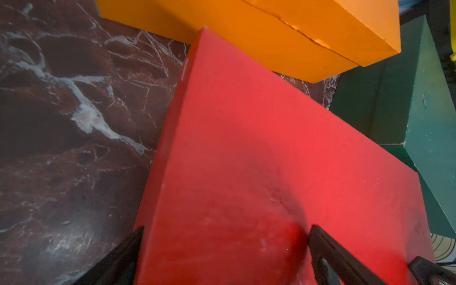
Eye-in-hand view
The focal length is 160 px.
Query: left or right of the gripper, the red shoebox located at 263,167?
Result: right
Query: Along the gripper's axis, how far is the orange shoebox located at 309,39 ahead of the jaws? Use millimetres. Roughly is fine. Number only.
Result: 151
Query: If the end effector wanted to touch the green shoebox located at 393,97, how should it shift along each of its own axes? Use millimetres. Roughly is fine. Number only. Use signs: + is left and down and forward.
Result: (-250, -36, 180)
Query: Please estimate how far the red shoebox located at 263,167 lies ahead of the gripper tips along its pointing axis. Use millimetres. Roughly is fine. Number only.
Result: 13
